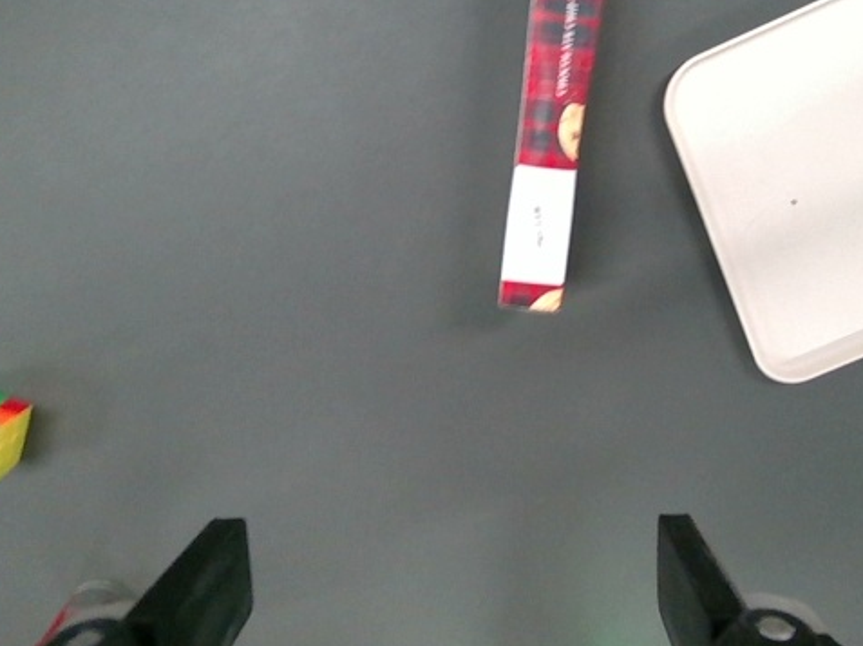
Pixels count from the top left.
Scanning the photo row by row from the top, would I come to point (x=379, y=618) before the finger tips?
No.
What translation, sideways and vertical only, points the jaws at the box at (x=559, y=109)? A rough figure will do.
Right: 5 centimetres, then up: 12 centimetres.
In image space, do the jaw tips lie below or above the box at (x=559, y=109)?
Below.
